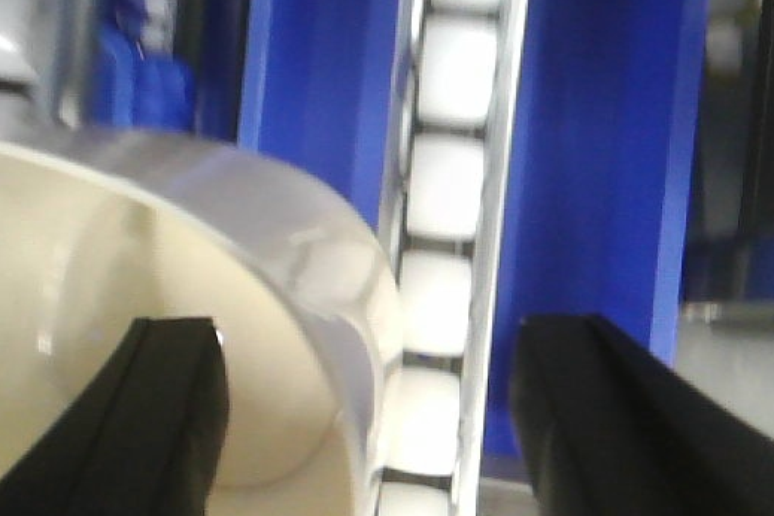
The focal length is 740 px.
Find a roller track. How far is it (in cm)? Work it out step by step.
Position in the image: (452, 182)
Opposite edges: (385, 189), (503, 201)
Apparent span = √((503 - 385)² + (201 - 189)²) = 119 px
True span ≈ 3.7 cm
Depth = focal length · true span / apparent span = 740 · 3.7 / 119 = 23.0 cm
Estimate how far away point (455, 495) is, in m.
0.226
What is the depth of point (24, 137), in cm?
10.7
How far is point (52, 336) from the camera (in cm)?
24.4
